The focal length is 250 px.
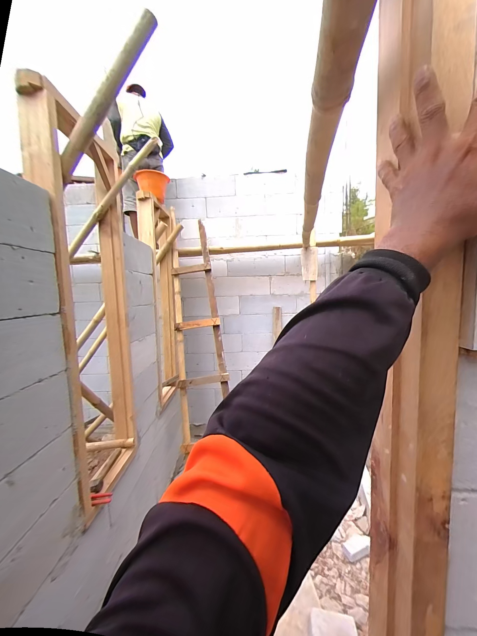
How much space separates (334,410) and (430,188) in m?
0.23

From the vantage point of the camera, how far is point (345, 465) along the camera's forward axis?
0.677 feet

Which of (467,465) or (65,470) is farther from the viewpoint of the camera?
(65,470)

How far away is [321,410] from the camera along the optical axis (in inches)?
7.89

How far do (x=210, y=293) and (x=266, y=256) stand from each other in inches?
31.53

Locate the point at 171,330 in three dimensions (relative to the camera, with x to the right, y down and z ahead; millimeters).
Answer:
(-601, 115, 2251)

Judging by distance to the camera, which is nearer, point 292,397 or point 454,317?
point 292,397

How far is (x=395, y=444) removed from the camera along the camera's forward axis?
0.34 meters

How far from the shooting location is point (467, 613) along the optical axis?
1.083 ft

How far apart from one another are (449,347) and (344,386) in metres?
0.18

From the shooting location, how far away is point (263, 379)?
209 millimetres

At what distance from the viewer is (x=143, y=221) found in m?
1.65

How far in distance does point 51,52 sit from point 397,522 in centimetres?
152.2

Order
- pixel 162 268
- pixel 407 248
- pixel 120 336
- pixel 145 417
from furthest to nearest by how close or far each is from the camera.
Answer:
pixel 162 268
pixel 145 417
pixel 120 336
pixel 407 248

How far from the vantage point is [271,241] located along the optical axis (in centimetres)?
256.8

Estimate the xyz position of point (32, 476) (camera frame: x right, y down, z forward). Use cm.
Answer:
(-56.0, 42.9, 68.6)

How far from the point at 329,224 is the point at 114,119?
76.49 inches

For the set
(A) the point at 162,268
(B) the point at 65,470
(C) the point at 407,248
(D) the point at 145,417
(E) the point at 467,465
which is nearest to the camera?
(C) the point at 407,248

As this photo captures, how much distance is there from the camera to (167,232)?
2.12 meters

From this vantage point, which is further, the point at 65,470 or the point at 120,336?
the point at 120,336

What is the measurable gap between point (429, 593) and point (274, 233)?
8.231 feet

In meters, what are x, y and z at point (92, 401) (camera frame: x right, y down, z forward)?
(-0.763, 0.436, 1.322)

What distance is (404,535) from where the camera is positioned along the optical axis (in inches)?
12.99
